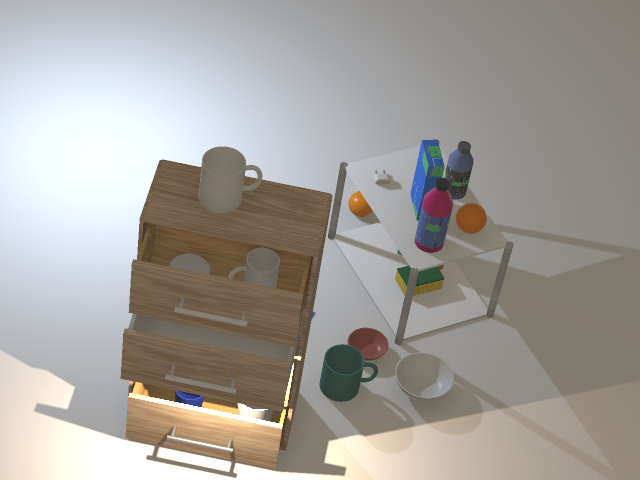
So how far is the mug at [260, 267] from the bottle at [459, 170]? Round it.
Approximately 0.7m
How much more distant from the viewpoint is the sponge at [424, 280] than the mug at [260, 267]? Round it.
Approximately 0.7m
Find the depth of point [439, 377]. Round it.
Approximately 4.2m
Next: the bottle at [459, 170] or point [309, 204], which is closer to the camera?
Point [309, 204]
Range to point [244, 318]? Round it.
Approximately 3.5m
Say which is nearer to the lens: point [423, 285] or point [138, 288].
Point [138, 288]
